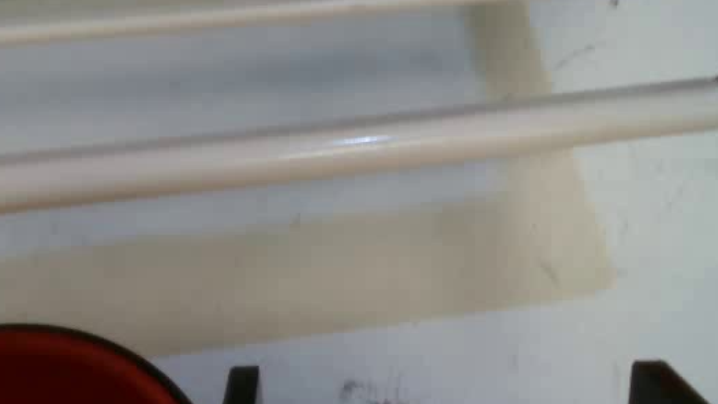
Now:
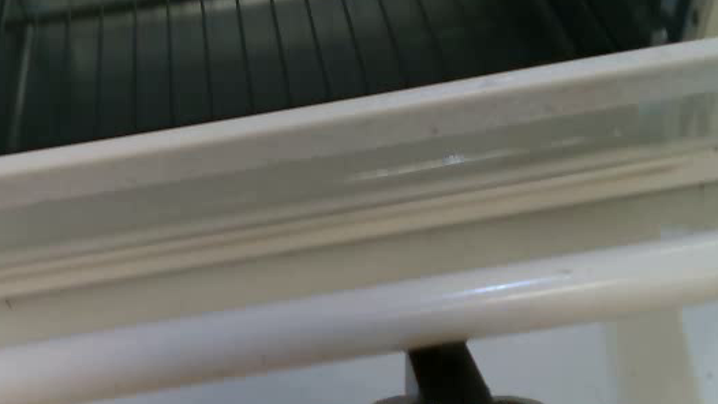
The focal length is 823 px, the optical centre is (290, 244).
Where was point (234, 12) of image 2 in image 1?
out of view
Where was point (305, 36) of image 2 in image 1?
out of view
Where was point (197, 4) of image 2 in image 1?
out of view
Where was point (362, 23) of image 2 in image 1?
out of view
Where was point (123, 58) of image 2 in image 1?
out of view
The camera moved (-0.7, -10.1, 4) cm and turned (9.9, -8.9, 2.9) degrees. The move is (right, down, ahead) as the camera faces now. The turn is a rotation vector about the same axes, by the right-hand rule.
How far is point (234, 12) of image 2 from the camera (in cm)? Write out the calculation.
In image 1: out of view, so can't triangulate
Depth ≈ 58.4 cm
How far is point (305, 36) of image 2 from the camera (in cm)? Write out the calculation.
In image 1: out of view, so can't triangulate
Depth ≈ 56.6 cm
